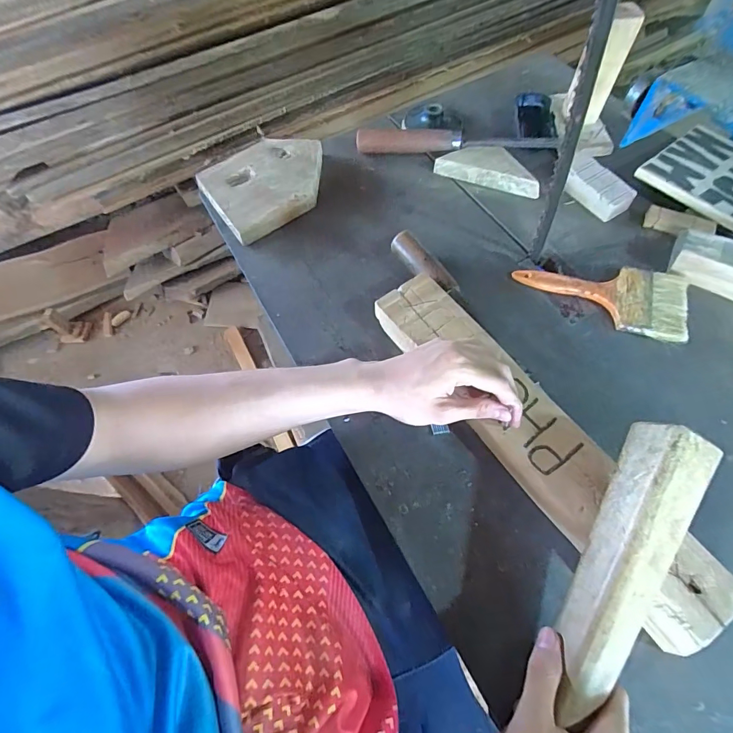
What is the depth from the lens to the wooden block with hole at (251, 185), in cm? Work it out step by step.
Edges: (212, 207), (322, 147)
Physical size parallel to the image plane ≈ 17.7 cm
Apparent size = √((322 - 212)² + (207 - 147)²) = 125 px
Focal length ≈ 420 px
Distance from the camera = focal length × physical size / apparent size = 420 × 17.7 / 125 = 59.5 cm
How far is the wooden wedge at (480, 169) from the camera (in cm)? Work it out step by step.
Edges: (435, 159), (540, 185)
Physical size parallel to the image plane ≈ 14.9 cm
Apparent size = √((540 - 435)² + (185 - 159)²) = 108 px
Distance from the camera = focal length × physical size / apparent size = 420 × 14.9 / 108 = 57.9 cm
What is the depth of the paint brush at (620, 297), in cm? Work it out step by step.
Edges: (512, 278), (687, 305)
Physical size parallel to the image plane ≈ 20.5 cm
Apparent size = √((687 - 512)² + (305 - 278)²) = 177 px
Distance from the camera = focal length × physical size / apparent size = 420 × 20.5 / 177 = 48.6 cm
